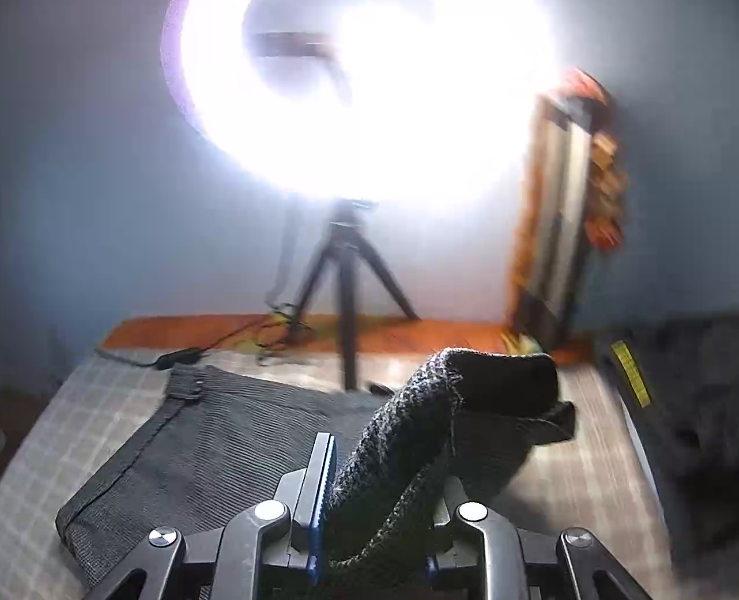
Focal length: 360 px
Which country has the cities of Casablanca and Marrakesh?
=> Casablanca and Marrakesh are in Morocco.
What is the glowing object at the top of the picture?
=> It is a bright ring-shaped light.
Can you measure the point at column 215, row 92 to the point at column 219, row 436 (inches)?
=> 11.4 in
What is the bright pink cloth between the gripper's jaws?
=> The cloth is dark grey, not pink.
Is it the point @ column 223, row 440 or the tripod @ column 343, row 307 that's closer to the camera?
=> the point @ column 223, row 440
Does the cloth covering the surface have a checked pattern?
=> Yes, the covering has a pale checked pattern.
Please give distance of the tripod @ column 343, row 307 from the point @ column 223, row 440. (Unit: inches)
=> 6.3 in
